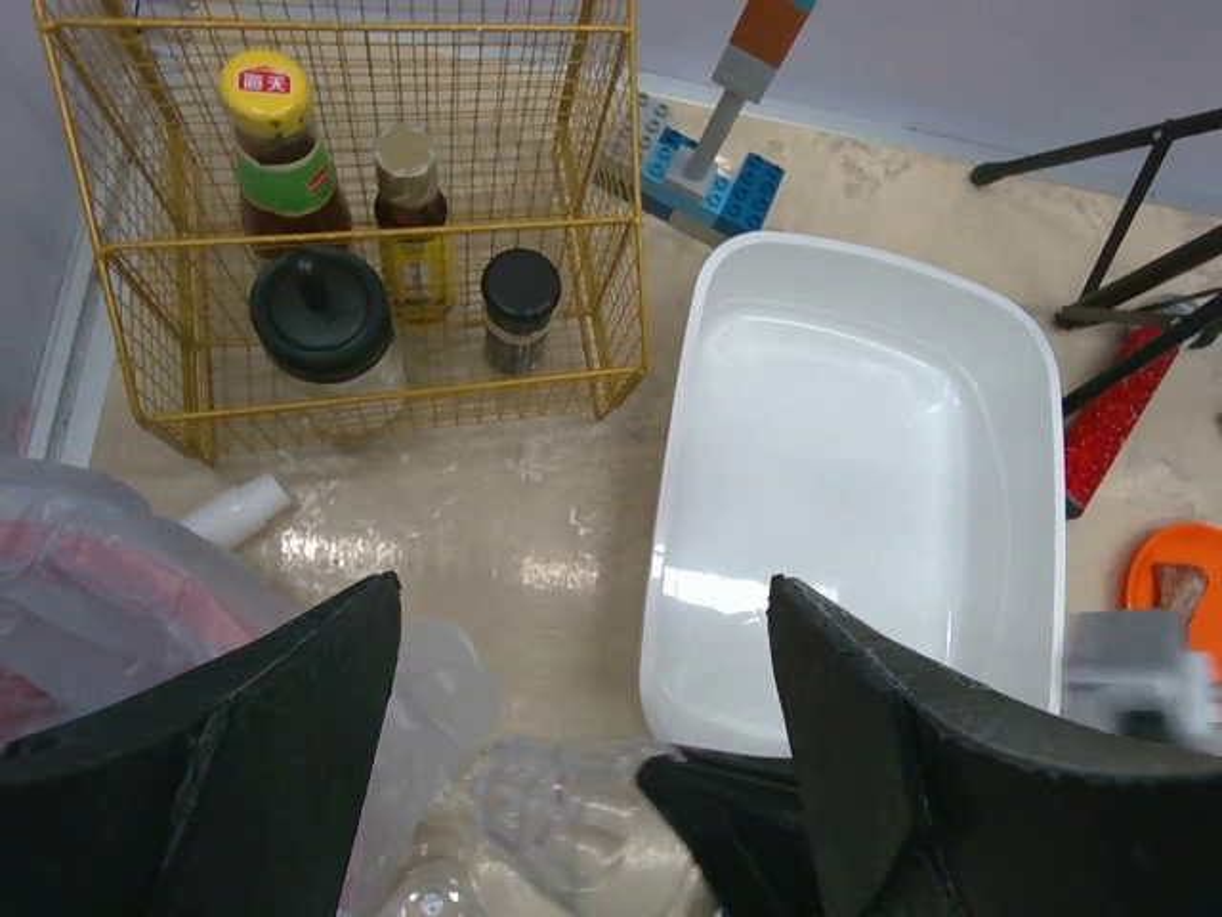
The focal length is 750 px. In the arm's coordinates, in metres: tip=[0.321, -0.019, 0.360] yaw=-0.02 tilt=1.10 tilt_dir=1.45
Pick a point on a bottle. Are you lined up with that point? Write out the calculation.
Bottle: pixel (287, 170)
Where the gripper would land if lowered vertically: (495, 633)
Offset right in the image ≈ -0.107 m
Offset up in the image ≈ 0.186 m
Image right, in the arm's axes = (cos(yaw), sin(yaw)) = (cos(-0.02), sin(-0.02)) = (1.000, -0.020)
Image up, in the arm's axes = (-sin(yaw), cos(yaw)) = (0.020, 1.000)
Move = offset right × image right + offset up × image up = -0.107 × (1.000, -0.020) + 0.186 × (0.020, 1.000) = (-0.103, 0.188) m
Goal = tip + move = (0.321, -0.019) + (-0.103, 0.188) = (0.218, 0.169) m
Length of the move = √((-0.103)² + 0.188²) = 0.214 m
Lined up (within 0.02 m)? 0.214 ≥ 0.02, so no
